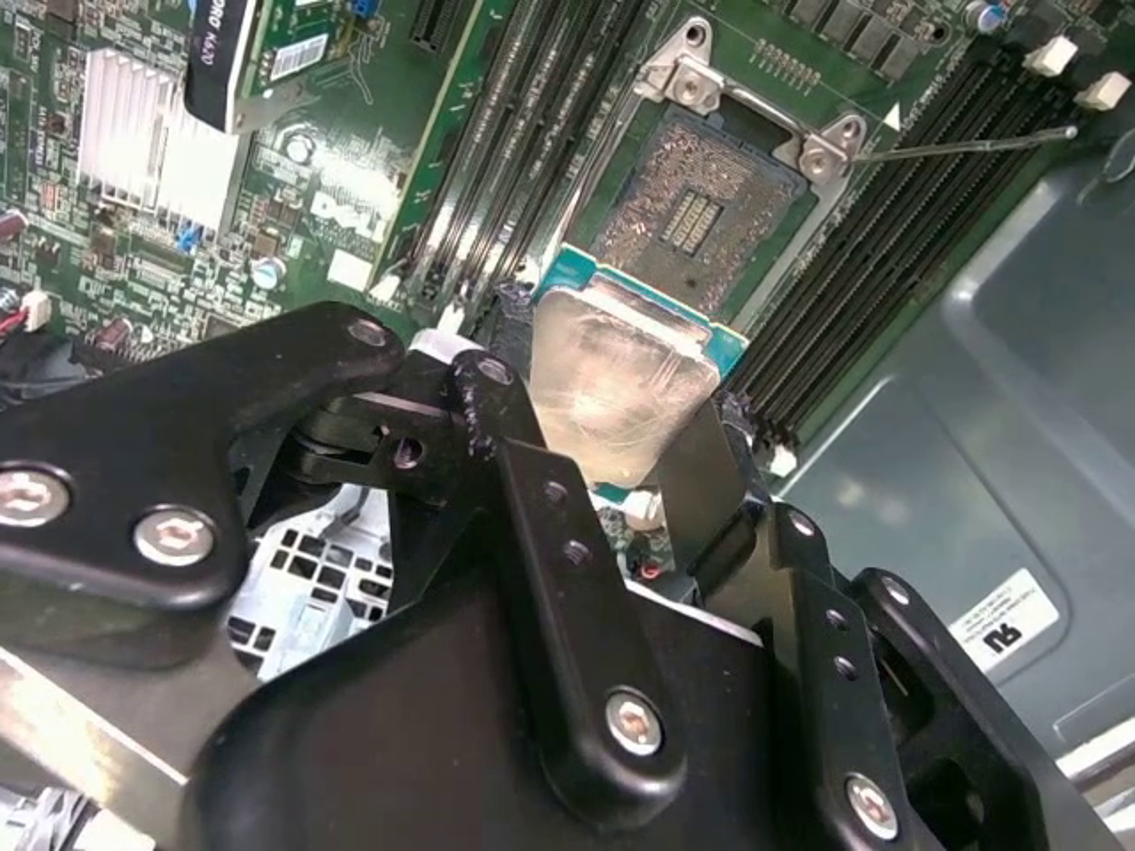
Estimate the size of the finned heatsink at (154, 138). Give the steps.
Physical size: about 4.7 cm
Endpoints: (81, 118), (242, 163)
Size in the image = sqrt((242 - 81)^2 + (163 - 118)^2) = 167 px
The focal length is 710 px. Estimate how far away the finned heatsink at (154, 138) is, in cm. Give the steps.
Distance = focal length * physical size / size in the image = 710 * 4.7 / 167 = 20.0 cm
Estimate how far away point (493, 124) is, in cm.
21.2
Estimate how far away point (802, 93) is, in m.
0.206
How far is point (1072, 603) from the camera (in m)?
0.162
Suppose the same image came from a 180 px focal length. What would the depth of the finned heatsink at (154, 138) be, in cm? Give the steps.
Distance = focal length * physical size / size in the image = 180 * 4.7 / 167 = 5.1 cm
